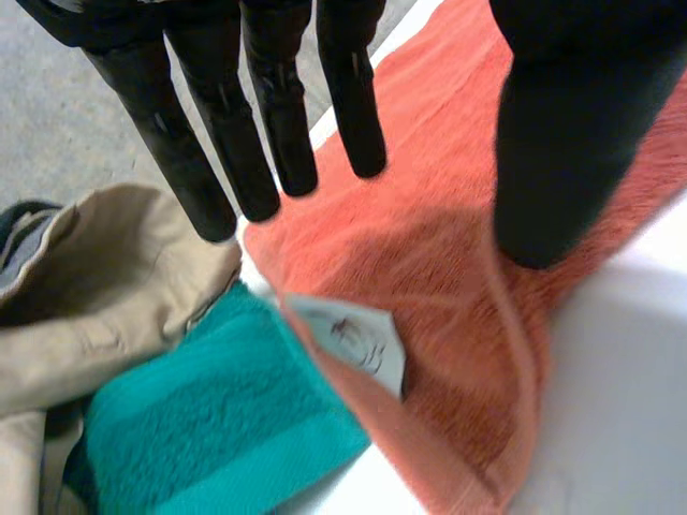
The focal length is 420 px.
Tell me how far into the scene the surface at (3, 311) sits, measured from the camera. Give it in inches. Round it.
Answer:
around 8 inches
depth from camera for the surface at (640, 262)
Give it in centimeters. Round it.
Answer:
around 11 centimeters
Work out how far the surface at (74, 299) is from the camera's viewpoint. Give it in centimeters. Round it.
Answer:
around 24 centimeters
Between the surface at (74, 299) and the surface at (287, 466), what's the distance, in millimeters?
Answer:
around 174 millimeters
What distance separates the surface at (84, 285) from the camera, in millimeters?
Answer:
around 248 millimeters
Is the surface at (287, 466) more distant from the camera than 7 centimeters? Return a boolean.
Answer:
true
